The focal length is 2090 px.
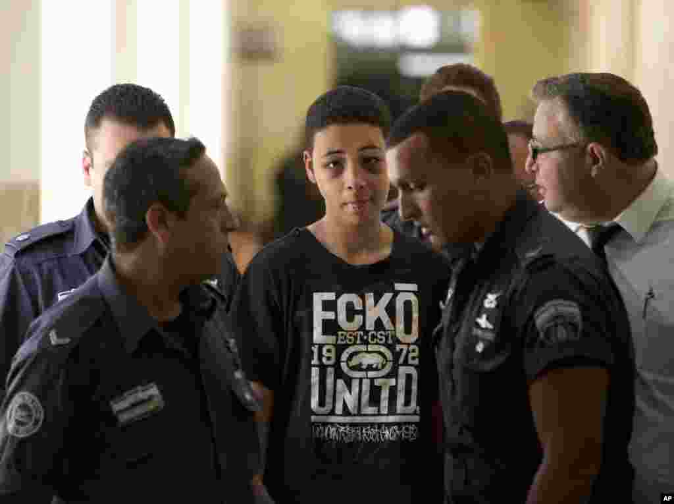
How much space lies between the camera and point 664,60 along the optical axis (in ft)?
26.6

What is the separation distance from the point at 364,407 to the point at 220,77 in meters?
14.1

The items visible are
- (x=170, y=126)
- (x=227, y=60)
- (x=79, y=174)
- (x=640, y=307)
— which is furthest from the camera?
(x=227, y=60)

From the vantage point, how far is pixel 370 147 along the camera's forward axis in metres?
5.23

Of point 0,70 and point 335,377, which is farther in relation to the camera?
point 0,70

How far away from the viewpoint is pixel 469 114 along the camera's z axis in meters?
3.89

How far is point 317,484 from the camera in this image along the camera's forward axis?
4.76 metres

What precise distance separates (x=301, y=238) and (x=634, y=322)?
994mm

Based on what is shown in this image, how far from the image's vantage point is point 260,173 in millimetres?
20303

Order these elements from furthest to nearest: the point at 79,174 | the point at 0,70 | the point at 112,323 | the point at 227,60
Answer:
1. the point at 227,60
2. the point at 79,174
3. the point at 0,70
4. the point at 112,323

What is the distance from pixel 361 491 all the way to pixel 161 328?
120cm

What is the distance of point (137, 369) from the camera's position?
3.58 metres

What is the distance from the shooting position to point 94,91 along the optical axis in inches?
407

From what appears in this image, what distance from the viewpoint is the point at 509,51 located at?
20462 millimetres

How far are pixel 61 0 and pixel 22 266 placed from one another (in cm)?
509

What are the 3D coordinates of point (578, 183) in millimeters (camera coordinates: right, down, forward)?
(534, -152, 4617)

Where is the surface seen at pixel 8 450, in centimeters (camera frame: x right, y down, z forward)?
(-54, 33, 342)

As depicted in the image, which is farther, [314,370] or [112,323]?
[314,370]

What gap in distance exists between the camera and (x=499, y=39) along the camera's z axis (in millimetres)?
20621

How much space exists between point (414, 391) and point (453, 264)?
30.8 inches

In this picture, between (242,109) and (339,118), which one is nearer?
(339,118)

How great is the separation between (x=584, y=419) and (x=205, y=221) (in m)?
0.80

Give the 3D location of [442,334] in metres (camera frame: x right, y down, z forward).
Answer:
(0.21, 0.16, 4.07)
